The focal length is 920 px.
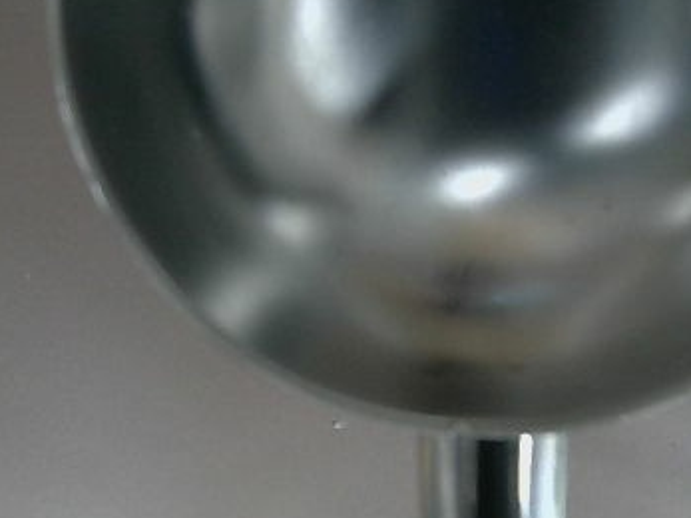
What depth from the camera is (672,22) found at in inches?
4.99

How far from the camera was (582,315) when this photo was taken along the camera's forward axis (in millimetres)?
122

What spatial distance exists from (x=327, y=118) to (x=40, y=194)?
23.8cm

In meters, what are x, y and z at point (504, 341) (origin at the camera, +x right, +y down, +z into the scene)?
(0.021, 0.011, 0.120)

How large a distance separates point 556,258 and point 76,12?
7.9cm

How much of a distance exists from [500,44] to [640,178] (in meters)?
0.03

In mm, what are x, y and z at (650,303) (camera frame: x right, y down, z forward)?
(42, 6, 124)

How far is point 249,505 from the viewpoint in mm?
471

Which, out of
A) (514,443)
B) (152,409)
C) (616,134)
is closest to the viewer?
(514,443)

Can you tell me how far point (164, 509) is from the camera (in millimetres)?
467

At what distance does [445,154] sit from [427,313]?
0.073ft

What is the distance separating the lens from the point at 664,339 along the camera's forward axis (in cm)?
12.5

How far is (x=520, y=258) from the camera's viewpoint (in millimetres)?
123

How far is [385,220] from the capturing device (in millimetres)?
126

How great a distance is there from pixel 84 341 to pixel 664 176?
0.31 meters

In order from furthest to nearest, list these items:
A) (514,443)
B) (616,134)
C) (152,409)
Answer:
(152,409) > (616,134) > (514,443)

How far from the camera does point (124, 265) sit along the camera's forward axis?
0.36 meters

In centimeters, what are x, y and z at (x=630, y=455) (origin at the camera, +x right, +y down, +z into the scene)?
(14.8, 10.2, 46.6)

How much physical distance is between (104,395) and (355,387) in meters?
0.31

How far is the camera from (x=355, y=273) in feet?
0.41

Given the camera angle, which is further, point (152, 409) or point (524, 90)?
point (152, 409)

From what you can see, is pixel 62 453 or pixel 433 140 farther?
pixel 62 453
